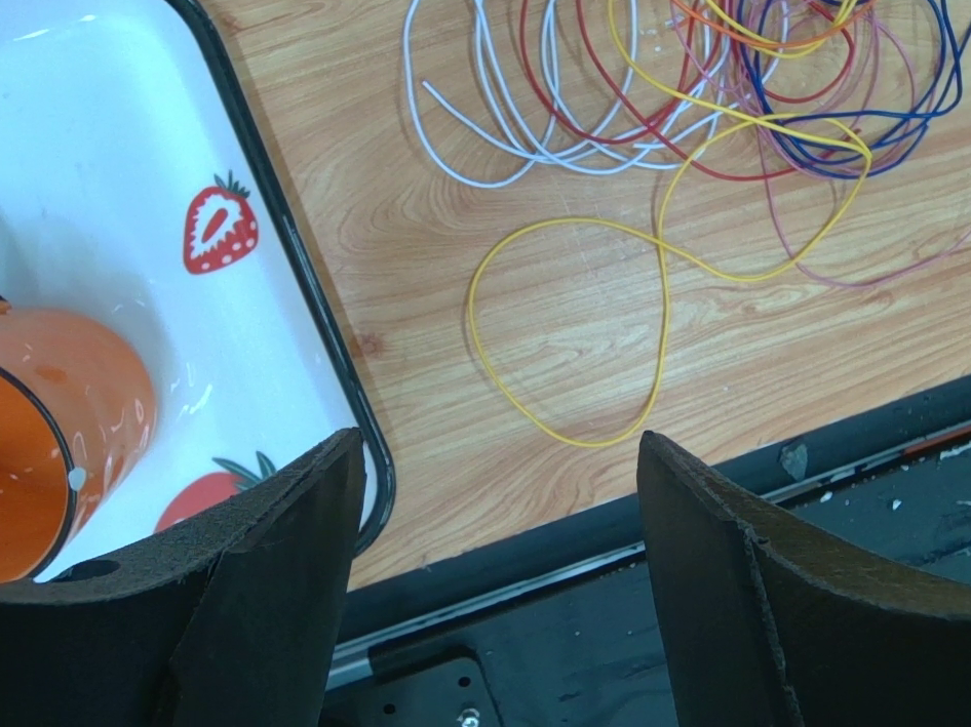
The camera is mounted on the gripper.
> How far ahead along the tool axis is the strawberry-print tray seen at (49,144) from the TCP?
15.3 centimetres
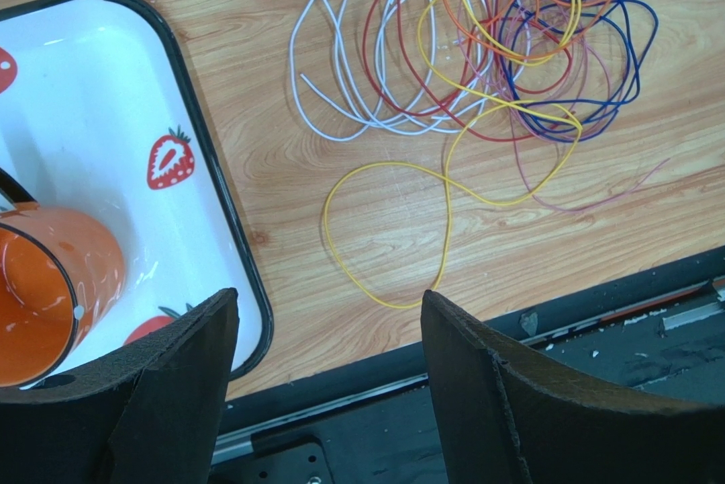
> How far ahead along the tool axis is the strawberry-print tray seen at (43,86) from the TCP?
17.0 centimetres
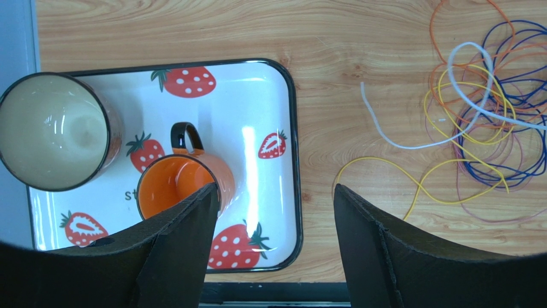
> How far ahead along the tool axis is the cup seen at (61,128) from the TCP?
16.3 centimetres
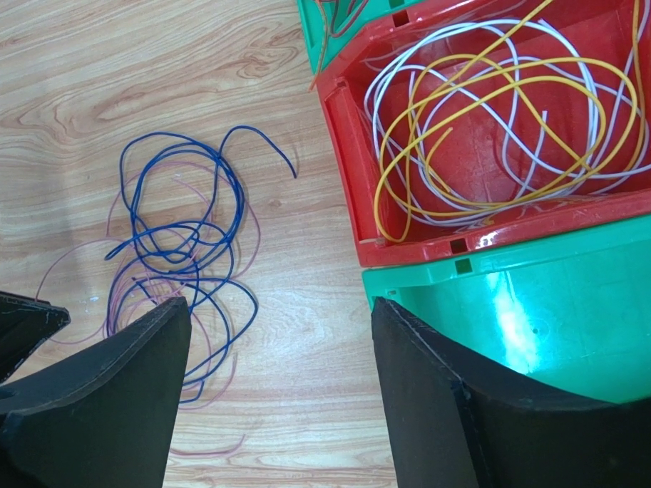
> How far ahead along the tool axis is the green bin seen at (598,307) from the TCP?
6.4 centimetres
